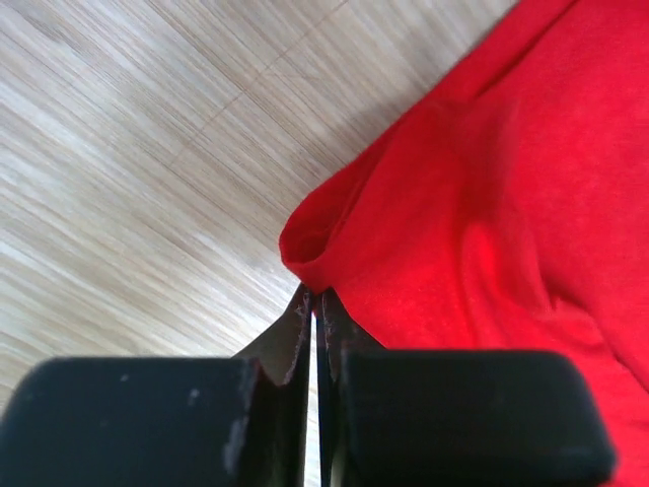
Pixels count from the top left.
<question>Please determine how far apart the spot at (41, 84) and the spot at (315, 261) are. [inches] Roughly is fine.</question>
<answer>4 in</answer>
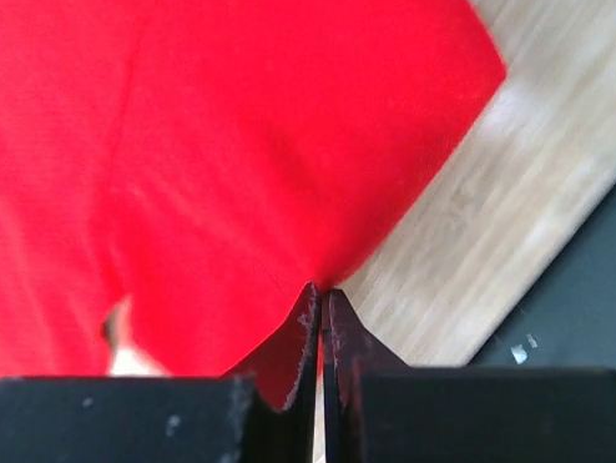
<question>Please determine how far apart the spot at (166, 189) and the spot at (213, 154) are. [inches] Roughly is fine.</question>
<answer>1 in</answer>
